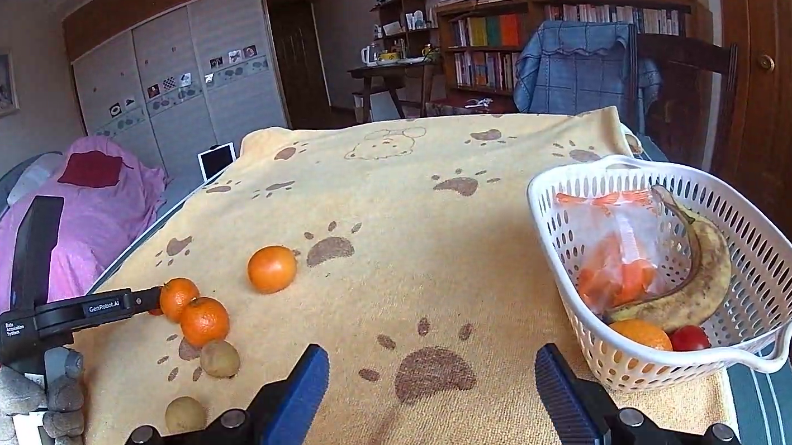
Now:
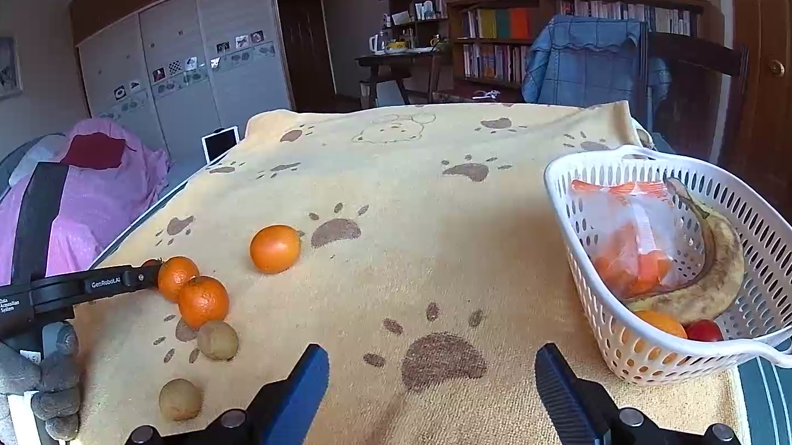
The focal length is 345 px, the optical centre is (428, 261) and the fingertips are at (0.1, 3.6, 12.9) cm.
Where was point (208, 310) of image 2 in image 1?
[209, 329]
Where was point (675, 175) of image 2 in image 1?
[660, 182]
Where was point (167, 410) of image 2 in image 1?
[173, 427]
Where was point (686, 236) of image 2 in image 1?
[673, 241]
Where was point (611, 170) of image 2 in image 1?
[595, 181]
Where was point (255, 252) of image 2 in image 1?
[253, 272]
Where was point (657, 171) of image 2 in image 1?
[642, 179]
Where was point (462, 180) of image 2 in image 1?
[452, 194]
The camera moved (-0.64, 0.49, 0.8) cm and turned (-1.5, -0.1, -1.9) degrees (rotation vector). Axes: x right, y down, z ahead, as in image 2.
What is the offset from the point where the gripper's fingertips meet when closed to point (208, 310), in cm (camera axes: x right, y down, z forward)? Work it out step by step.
Match in image 1: (209, 329)
Lens distortion: too large to triangulate
Depth ≈ 20.0 cm
Right of the camera ≈ -15.1 cm
Down from the camera ≈ 3.3 cm
Offset = (right, down, depth) − fingertips = (-15.1, 3.3, 20.0) − (0.1, 3.6, 12.9) = (-15.2, -0.3, 7.1) cm
Between the fingers? no
